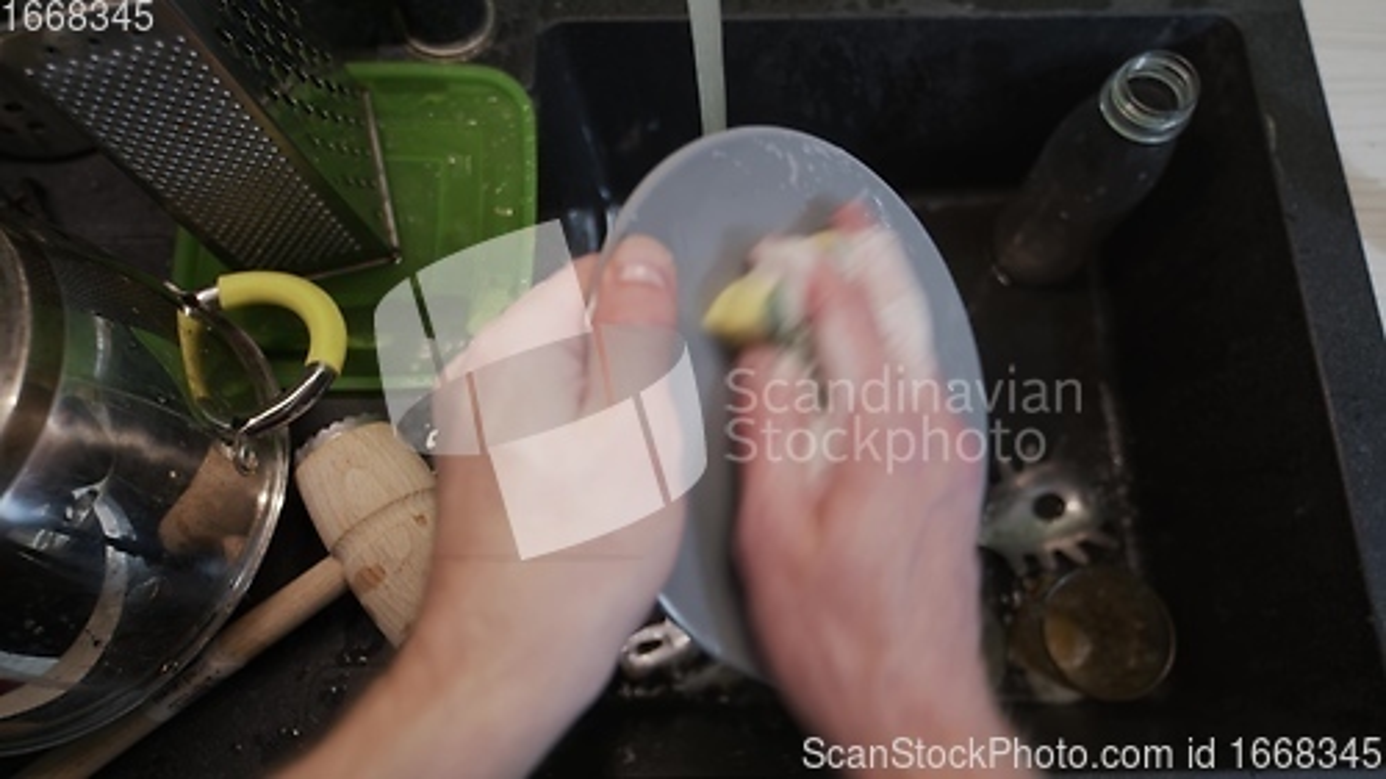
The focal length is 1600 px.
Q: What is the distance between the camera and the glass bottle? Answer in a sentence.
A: Looking through the camera, the glass bottle is about 74.1 cm away.
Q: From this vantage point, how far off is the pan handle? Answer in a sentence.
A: From the viewpoint of this photo, the pan handle is 62.8 cm away.
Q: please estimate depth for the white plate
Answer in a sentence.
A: The white plate is at a depth of 65.0 cm.
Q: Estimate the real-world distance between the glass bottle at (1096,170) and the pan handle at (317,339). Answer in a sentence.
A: A string stretched from the glass bottle at (1096,170) to the pan handle at (317,339) would measure 36.3 cm.
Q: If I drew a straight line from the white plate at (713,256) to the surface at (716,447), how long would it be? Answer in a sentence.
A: The surface at (716,447) lies at a distance from the white plate at (713,256) of about 7.8 cm.
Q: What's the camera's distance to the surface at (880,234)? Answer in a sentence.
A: The surface at (880,234) lies at roughly 67.1 cm from the camera.
